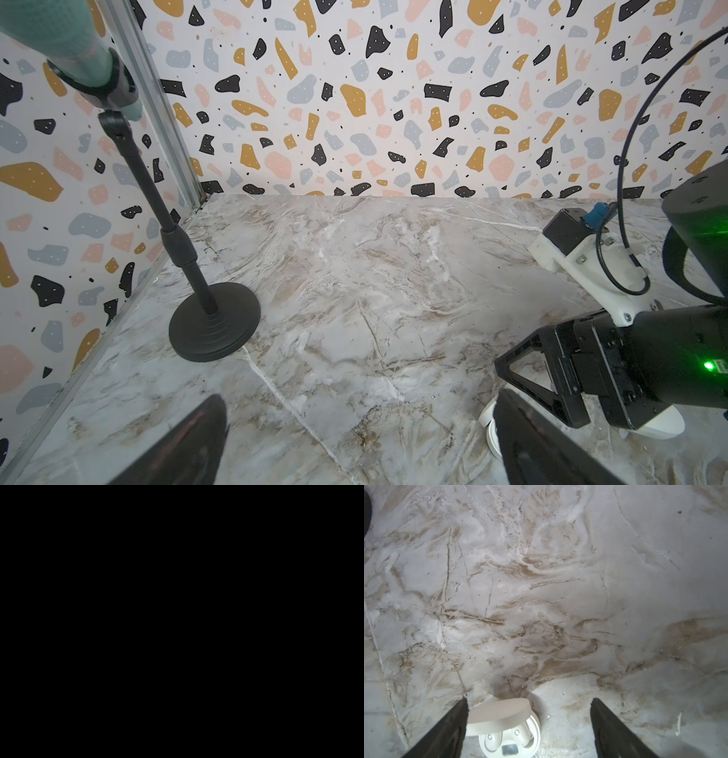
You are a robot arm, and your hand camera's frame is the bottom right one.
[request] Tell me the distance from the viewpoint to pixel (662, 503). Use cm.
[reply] I'd say 16.5 centimetres.
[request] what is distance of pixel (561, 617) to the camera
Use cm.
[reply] The depth is 16.3 centimetres.
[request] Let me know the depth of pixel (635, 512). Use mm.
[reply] Somewhere near 167 millimetres.
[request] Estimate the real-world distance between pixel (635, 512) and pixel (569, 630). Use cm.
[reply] 13.2 centimetres
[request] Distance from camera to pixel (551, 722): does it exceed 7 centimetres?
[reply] Yep.
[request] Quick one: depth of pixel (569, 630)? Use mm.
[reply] Its depth is about 161 millimetres.
